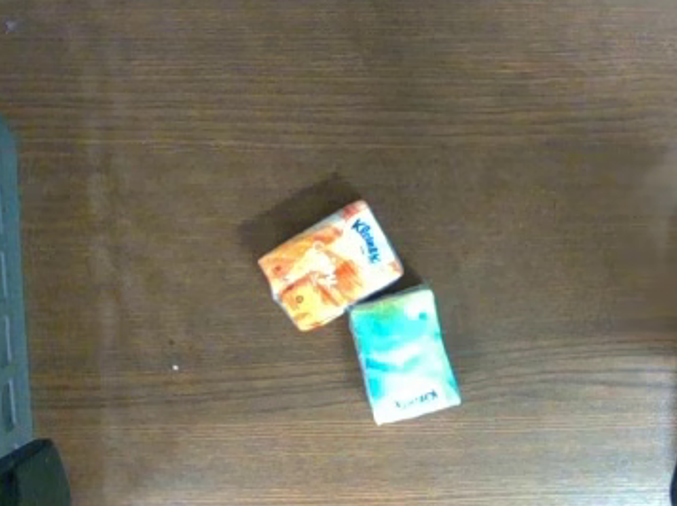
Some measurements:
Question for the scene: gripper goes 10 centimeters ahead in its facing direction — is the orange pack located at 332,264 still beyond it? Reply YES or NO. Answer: YES
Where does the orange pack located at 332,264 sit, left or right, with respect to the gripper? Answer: left
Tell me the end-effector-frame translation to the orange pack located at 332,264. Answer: left by 2.6 centimeters, down by 9.9 centimeters, forward by 26.3 centimeters
